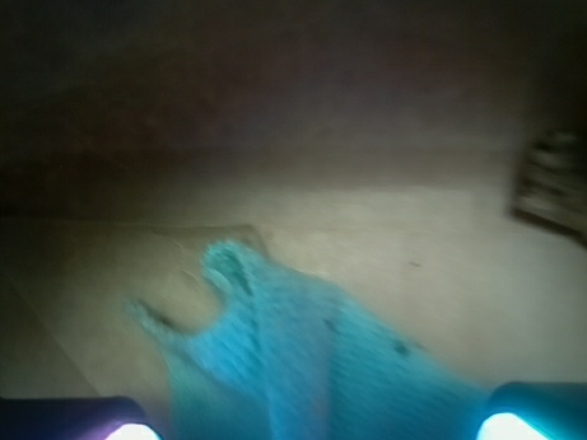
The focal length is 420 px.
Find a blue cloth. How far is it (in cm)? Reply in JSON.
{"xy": [310, 411], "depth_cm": 10.3}
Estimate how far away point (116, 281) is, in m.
0.11
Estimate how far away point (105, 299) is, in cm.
11.1
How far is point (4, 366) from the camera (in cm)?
10.9
